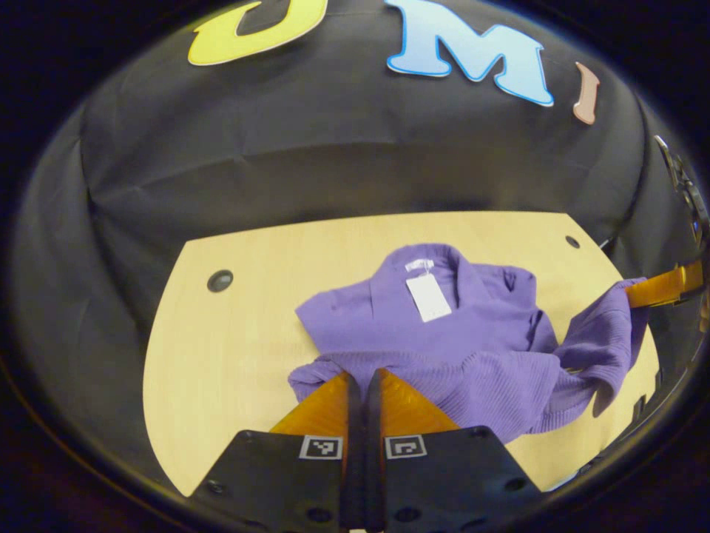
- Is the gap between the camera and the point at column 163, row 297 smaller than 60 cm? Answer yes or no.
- Yes.
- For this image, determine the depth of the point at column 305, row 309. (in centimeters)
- Approx. 30.5 cm.
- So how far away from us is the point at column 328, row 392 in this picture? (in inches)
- Approx. 4.4 in.
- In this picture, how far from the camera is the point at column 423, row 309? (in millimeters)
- Approx. 350 mm.
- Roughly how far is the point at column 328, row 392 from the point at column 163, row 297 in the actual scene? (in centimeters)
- Approx. 49.7 cm.
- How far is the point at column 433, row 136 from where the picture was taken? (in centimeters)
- Approx. 41.0 cm.
